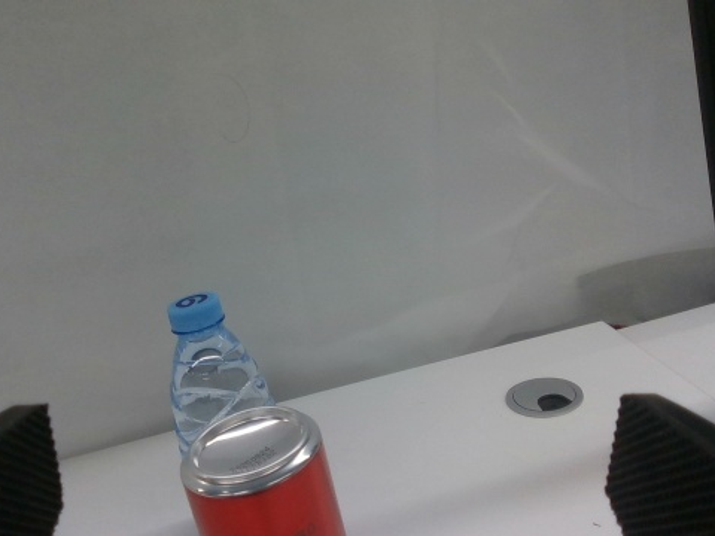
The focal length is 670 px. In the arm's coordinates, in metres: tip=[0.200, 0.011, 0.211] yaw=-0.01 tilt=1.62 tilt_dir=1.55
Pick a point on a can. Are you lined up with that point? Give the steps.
Can: pixel (261, 477)
Going straight down, the gripper lands: below the picture
Offset right in the picture ≈ -0.045 m
Offset up in the picture ≈ 0.145 m
Picture right, in the arm's axes = (cos(yaw), sin(yaw)) = (cos(-0.01), sin(-0.01)) = (1.000, -0.010)
Picture up, in the arm's axes = (-sin(yaw), cos(yaw)) = (0.010, 1.000)
Move = offset right × picture right + offset up × picture up = -0.045 × (1.000, -0.010) + 0.145 × (0.010, 1.000) = (-0.044, 0.145) m
New position = tip + move = (0.200, 0.011) + (-0.044, 0.145) = (0.156, 0.156) m
Distance to move = √((-0.044)² + 0.145²) = 0.152 m
Lined up (within 0.02 m)? 0.152 ≥ 0.02, so no
